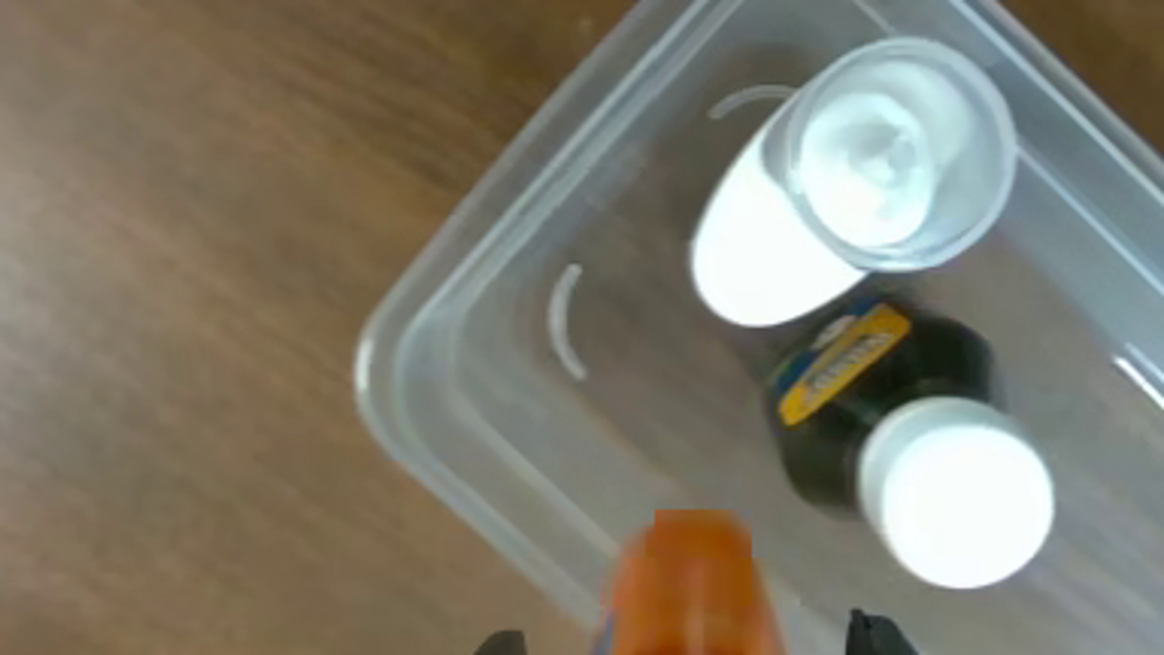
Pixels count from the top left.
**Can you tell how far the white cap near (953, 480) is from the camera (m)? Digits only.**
0.163

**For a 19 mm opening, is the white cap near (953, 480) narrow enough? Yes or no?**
No

